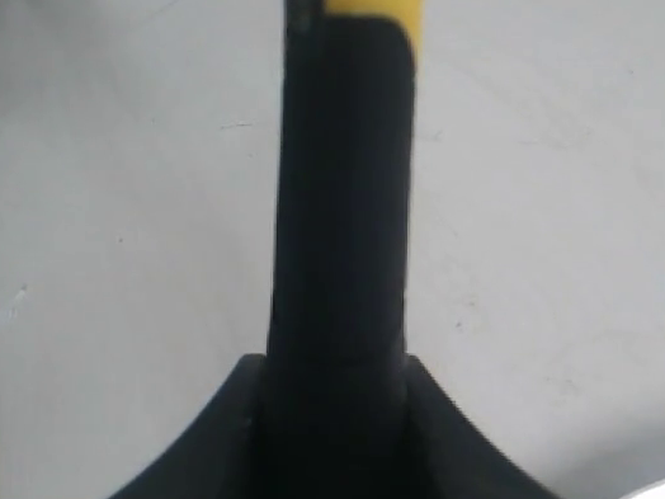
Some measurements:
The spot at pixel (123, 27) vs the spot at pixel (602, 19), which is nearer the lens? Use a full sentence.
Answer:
Comparing the spot at pixel (123, 27) and the spot at pixel (602, 19), the smaller distance from the camera belongs to the spot at pixel (602, 19).
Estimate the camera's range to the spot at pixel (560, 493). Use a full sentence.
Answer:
From the lens, the spot at pixel (560, 493) is about 23.5 cm away.
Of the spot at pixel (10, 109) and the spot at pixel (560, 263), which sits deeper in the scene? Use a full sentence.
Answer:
Out of the spot at pixel (10, 109) and the spot at pixel (560, 263), the one further from the camera is the spot at pixel (10, 109).
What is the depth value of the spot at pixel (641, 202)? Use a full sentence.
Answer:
Seen from the camera, the spot at pixel (641, 202) lies at a depth of 28.8 cm.
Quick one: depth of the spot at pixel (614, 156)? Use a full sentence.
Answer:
The camera is separated from the spot at pixel (614, 156) by 30.7 cm.
